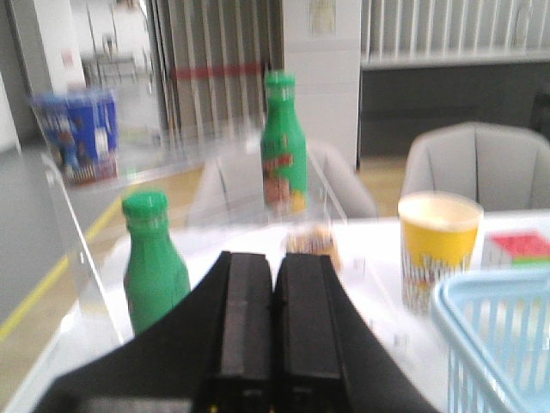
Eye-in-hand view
In this photo, of point (351, 390) and the bread at (311, 242), the one closer to the camera is point (351, 390).
The distance between the camera and point (82, 326) comes out to 69.7 cm.
Measured from the camera, point (425, 218) is 69.0 cm away.
When point (400, 311) and point (250, 297) are compared by camera distance, the farther is point (400, 311).
The estimated distance from the bread at (311, 242) to the yellow cup at (437, 245) is 19.4 cm.
In the real scene, point (400, 311) and point (351, 390) are separated by 68.5 cm, point to point.
Comparing how far point (68, 162) and the yellow cup at (437, 245) are from the camera, the nearer is point (68, 162).
By my estimate, point (385, 319) is 68.2 cm from the camera.
